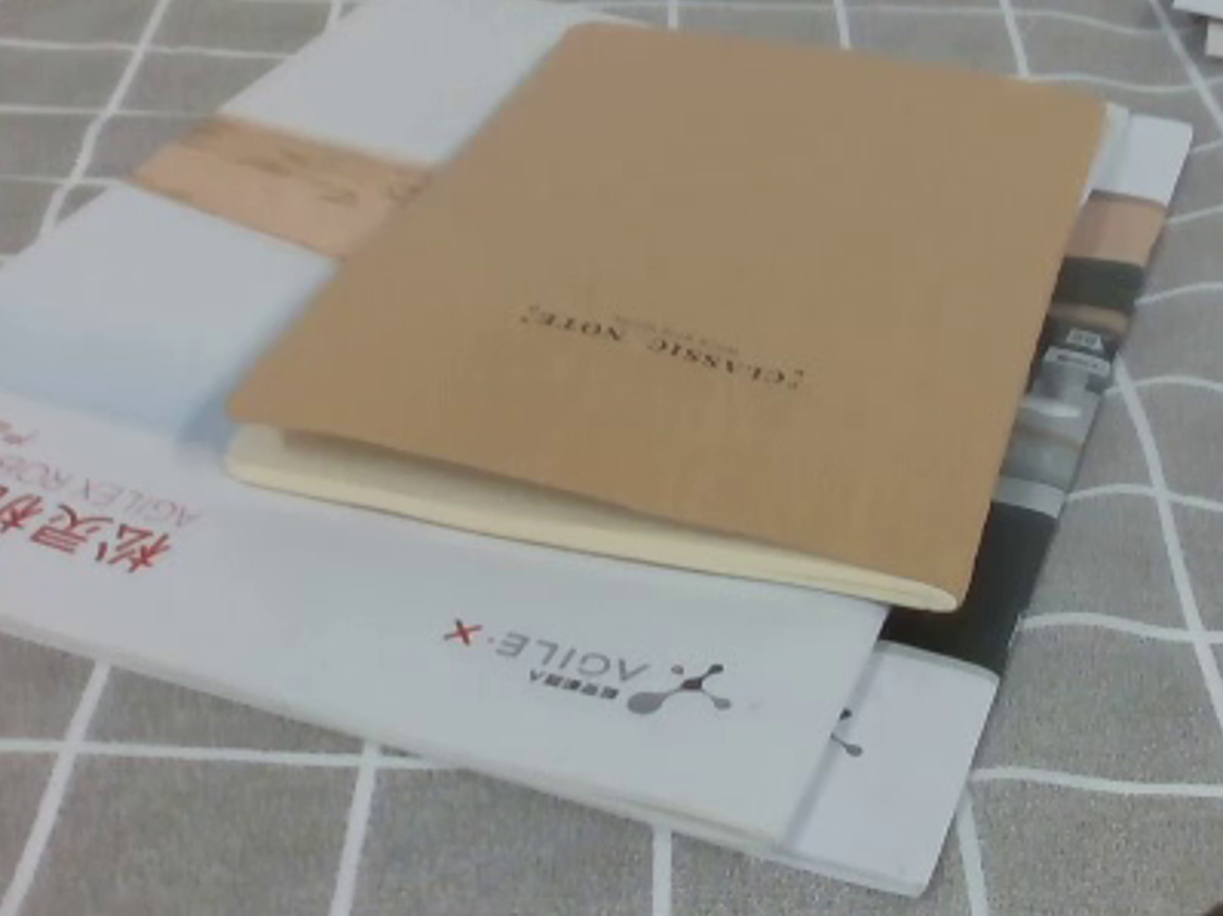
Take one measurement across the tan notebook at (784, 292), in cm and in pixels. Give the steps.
Real span ≈ 14.1 cm
Edges: (416, 197), (1027, 355)
Span in pixels = √((1027 - 416)² + (355 - 197)²) = 631 px
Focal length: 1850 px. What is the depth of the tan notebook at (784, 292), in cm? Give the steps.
Depth = focal length × real span / span in pixels = 1850 × 14.1 / 631 = 41.3 cm
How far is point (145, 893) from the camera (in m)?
0.28
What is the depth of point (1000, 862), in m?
0.29
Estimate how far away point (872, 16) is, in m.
0.54
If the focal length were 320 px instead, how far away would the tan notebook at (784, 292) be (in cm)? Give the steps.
Depth = focal length × real span / span in pixels = 320 × 14.1 / 631 = 7.2 cm
